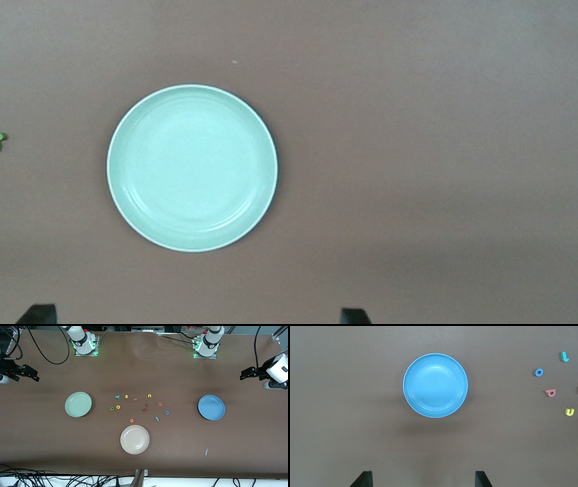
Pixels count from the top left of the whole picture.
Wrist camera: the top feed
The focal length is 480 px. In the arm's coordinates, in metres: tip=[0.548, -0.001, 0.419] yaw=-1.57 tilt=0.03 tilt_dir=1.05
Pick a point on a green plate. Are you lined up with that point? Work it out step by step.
Green plate: at (190, 169)
Where the gripper would land: (230, 157)
Gap right in the image ≈ -0.047 m
Gap up in the image ≈ -0.015 m
Image right, in the arm's axes = (cos(yaw), sin(yaw)) = (cos(-1.57), sin(-1.57)) = (0.001, -1.000)
Image up, in the arm's axes = (-sin(yaw), cos(yaw)) = (1.000, 0.001)
Move = gap right · image right + gap up · image up = -0.047 · (0.001, -1.000) + (-0.015) · (1.000, 0.001) = (-0.015, 0.047) m
Target = tip + move = (0.548, -0.001) + (-0.015, 0.047) = (0.533, 0.046) m
Distance to move = √((-0.015)² + 0.047²) = 0.049 m
Lined up (within 0.02 m)? 0.049 ≥ 0.02, so no
